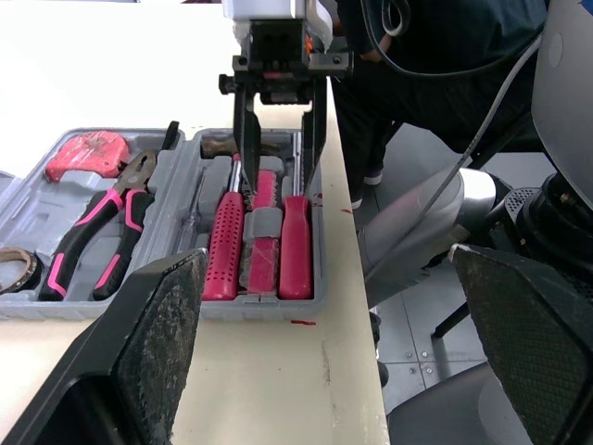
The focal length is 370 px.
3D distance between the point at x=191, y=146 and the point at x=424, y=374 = 847 millimeters.
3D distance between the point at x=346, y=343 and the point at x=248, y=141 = 144 millimeters.
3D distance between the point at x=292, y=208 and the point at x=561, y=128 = 187 millimeters.
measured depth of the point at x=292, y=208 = 276 millimeters.
